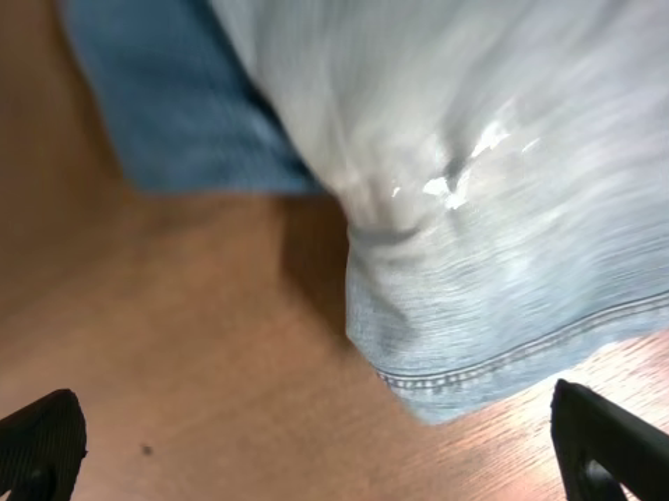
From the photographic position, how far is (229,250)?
25.2cm

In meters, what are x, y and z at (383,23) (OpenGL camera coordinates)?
(0.017, 0.082, -0.164)

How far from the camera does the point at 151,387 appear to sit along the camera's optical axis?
25.3 cm

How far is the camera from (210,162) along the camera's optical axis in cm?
20.4

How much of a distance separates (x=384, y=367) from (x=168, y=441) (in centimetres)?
14.7

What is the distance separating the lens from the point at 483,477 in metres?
0.267

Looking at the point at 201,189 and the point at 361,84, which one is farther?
the point at 201,189

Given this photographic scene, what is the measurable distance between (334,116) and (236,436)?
18.9cm

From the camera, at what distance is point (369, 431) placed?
0.859ft

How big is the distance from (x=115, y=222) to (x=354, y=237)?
0.478 ft

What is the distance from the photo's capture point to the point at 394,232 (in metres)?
0.177

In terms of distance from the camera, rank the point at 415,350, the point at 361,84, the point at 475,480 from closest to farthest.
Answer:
the point at 361,84
the point at 415,350
the point at 475,480

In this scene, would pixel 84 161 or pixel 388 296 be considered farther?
pixel 84 161

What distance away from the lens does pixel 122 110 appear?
0.201 m

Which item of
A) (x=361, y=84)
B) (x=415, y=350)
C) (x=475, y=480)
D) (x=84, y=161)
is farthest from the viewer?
(x=475, y=480)

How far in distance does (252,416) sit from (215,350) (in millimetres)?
43

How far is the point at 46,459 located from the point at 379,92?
0.481 ft

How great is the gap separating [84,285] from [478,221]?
21.2 cm

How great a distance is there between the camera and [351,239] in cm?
18.9

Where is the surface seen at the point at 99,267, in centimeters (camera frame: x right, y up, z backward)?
(-13.4, -1.0, -24.8)

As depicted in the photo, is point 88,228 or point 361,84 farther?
point 88,228

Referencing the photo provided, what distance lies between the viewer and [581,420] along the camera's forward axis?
0.086 m

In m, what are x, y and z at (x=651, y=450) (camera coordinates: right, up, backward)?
(0.047, -0.030, -0.071)
